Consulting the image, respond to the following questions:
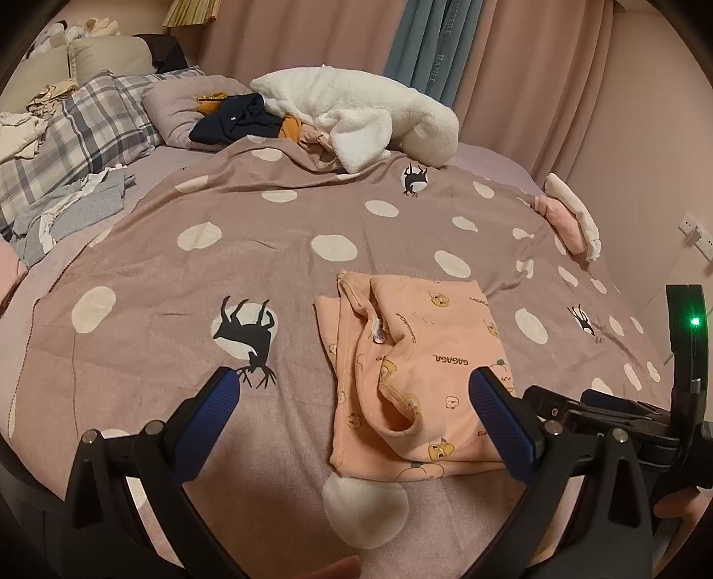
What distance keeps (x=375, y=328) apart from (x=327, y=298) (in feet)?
0.221

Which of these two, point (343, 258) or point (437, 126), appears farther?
point (437, 126)

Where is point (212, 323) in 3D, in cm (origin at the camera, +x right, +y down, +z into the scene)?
(-13.1, 2.9, 22.2)

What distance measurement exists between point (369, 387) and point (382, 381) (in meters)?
0.010

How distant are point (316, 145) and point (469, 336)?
1.747 feet

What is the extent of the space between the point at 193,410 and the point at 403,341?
0.161 m

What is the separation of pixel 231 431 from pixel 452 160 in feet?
3.023

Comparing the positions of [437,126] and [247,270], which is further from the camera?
[437,126]

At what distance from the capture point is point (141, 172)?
1.396 ft

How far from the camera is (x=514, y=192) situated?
2.205ft

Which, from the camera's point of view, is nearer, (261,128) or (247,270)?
(247,270)

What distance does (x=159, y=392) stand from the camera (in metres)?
0.160

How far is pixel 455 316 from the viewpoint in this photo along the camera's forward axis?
0.258 metres

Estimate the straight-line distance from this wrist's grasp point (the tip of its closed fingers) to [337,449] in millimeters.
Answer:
77

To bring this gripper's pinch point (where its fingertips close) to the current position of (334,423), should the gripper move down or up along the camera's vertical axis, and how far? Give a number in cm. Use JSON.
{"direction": "down", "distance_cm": 5.8}

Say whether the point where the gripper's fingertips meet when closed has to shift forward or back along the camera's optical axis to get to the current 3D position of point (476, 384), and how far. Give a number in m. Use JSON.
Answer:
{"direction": "back", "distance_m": 0.032}

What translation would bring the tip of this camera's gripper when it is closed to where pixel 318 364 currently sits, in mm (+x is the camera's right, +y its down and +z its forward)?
(-32, 26, 89)

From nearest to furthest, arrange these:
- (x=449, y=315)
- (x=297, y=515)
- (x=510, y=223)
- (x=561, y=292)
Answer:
(x=297, y=515) → (x=449, y=315) → (x=561, y=292) → (x=510, y=223)

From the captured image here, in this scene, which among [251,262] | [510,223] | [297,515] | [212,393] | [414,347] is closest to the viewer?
[212,393]

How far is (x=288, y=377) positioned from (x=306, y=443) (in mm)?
56

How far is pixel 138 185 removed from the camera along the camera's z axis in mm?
384

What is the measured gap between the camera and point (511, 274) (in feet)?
1.382

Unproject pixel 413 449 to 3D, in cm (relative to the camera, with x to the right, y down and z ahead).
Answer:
(3.5, 10.0, 14.9)

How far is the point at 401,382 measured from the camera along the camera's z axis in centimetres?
18.6

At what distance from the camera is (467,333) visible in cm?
23.5

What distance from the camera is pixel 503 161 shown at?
41.12 inches

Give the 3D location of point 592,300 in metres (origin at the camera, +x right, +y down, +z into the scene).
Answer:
(0.547, 0.021, 0.461)
